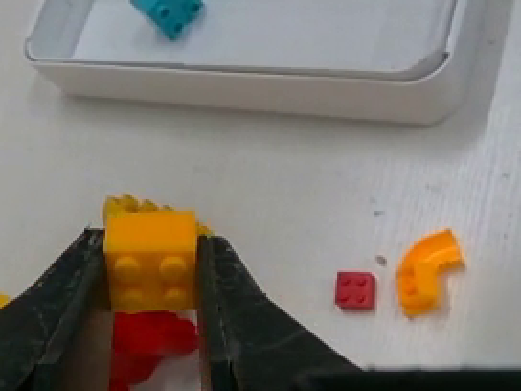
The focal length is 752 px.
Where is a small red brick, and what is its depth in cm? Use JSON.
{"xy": [357, 292], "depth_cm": 34.9}
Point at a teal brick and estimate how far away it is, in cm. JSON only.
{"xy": [169, 1], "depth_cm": 45.0}
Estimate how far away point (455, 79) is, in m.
0.350
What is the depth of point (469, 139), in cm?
36.0
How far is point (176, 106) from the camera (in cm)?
45.6
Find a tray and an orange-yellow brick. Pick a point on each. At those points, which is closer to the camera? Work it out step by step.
Tray: pixel (234, 81), depth ≈ 39.7 cm
Orange-yellow brick: pixel (150, 257), depth ≈ 12.8 cm
Comparison: 12.8 < 39.7
Closer to the camera: orange-yellow brick
